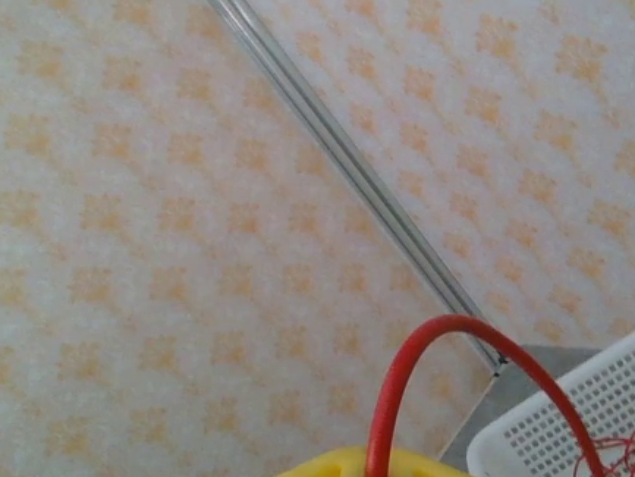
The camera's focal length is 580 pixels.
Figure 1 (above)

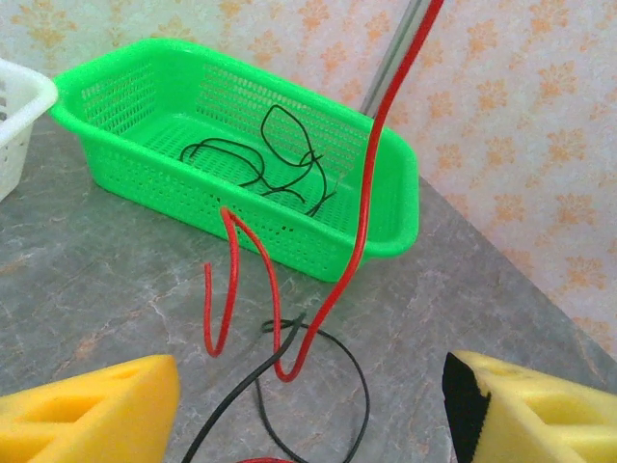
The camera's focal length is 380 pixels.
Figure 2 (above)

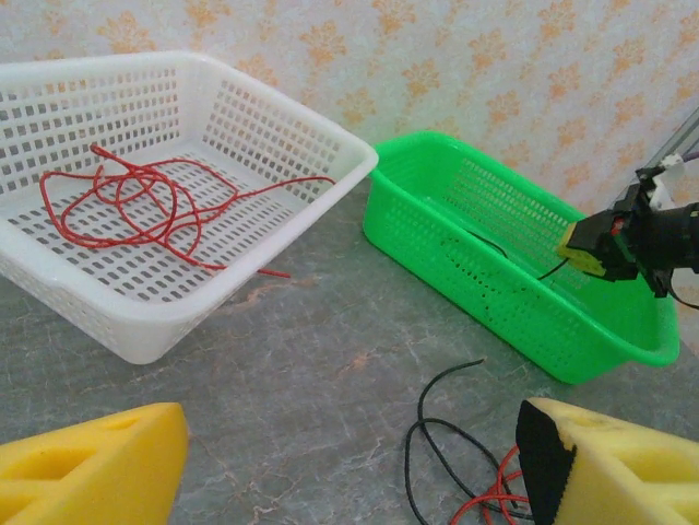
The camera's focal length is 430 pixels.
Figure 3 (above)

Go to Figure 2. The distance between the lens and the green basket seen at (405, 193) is 42.2 cm.
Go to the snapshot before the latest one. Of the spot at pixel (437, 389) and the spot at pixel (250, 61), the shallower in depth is the spot at pixel (437, 389).
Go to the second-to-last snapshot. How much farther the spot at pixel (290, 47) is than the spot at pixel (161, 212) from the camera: 20.7 cm.
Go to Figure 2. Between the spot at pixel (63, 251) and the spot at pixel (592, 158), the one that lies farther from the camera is the spot at pixel (592, 158).
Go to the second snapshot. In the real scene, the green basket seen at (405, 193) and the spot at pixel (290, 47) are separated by 34.1 cm, point to point.
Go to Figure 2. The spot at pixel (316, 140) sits 53.8 cm from the camera.
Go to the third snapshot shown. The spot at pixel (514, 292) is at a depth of 42.5 cm.
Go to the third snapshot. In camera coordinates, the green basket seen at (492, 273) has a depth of 43.3 cm.
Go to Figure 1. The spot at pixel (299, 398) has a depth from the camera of 85.3 cm.
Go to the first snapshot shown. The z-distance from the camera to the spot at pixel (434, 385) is 95.4 cm.
